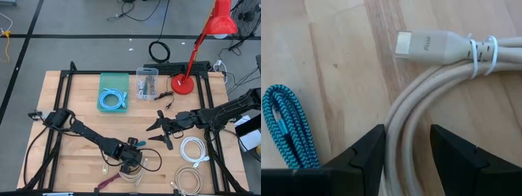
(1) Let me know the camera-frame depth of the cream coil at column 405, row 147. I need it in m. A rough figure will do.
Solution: ~0.10 m
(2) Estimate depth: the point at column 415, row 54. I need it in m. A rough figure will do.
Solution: ~0.10 m
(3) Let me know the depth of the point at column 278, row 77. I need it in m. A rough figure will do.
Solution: ~0.11 m
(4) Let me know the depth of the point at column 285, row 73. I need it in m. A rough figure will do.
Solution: ~0.11 m
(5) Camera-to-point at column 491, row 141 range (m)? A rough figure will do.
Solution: ~0.10 m
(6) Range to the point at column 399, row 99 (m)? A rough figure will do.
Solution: ~0.10 m
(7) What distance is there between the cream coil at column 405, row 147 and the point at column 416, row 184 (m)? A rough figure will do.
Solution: ~0.02 m
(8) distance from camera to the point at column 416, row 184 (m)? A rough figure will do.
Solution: ~0.10 m
